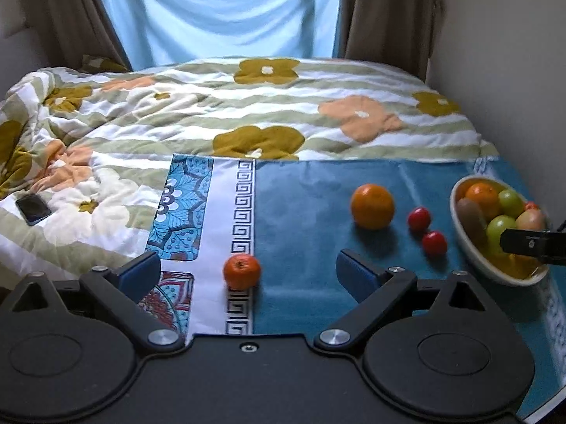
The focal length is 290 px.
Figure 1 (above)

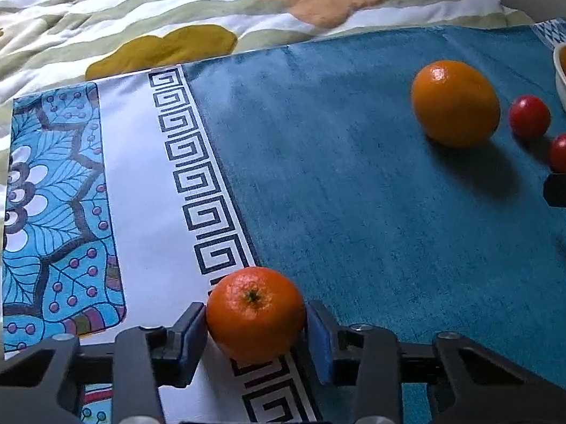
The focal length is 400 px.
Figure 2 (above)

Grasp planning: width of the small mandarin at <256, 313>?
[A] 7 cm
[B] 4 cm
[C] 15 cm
B
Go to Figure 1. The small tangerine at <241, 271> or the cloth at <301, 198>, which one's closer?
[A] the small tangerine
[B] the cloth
A
